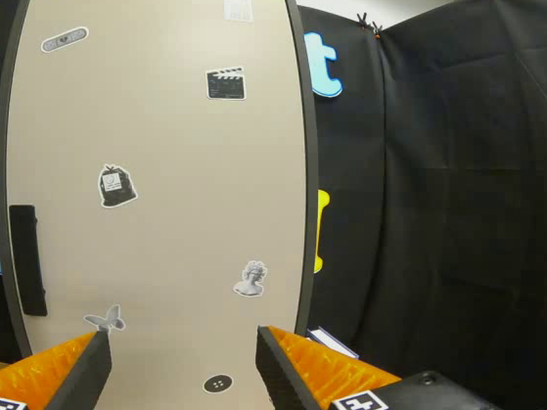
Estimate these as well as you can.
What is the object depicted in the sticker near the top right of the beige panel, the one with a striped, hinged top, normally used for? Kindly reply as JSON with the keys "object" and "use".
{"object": "clapperboard", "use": "marking the start of a take and helping to synchronise picture and sound in filmmaking"}

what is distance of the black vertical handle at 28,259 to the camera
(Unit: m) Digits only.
0.263

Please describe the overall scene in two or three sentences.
A pale beige panel with dark edges and a black handle on its left side fills much of the view, and several black-and-white stickers are scattered across it. Black fabric hangs to the right, with blue and yellow shapes partly visible beside the panel. The orange and black fingers of a gripper extend into the frame from the bottom.

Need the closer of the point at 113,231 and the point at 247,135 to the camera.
point at 113,231

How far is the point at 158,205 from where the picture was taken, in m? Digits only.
0.322

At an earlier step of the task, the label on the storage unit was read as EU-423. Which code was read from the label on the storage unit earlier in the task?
The code read from the label was EU-423.

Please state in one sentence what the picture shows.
The picture shows a gripper with orange and black fingers in front of a beige, sticker-decorated panel, with black fabric hanging beside it.

